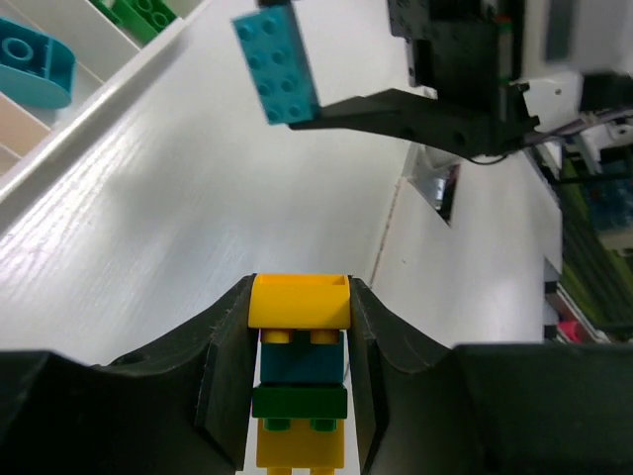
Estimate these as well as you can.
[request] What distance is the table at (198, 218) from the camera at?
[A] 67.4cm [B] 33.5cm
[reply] [B]
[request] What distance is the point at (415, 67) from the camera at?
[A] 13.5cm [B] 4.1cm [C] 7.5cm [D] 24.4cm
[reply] [D]
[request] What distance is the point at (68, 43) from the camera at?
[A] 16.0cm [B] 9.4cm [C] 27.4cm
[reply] [C]
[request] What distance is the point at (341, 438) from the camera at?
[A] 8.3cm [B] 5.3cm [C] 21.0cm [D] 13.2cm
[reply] [D]
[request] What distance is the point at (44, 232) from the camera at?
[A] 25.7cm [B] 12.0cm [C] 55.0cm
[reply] [A]
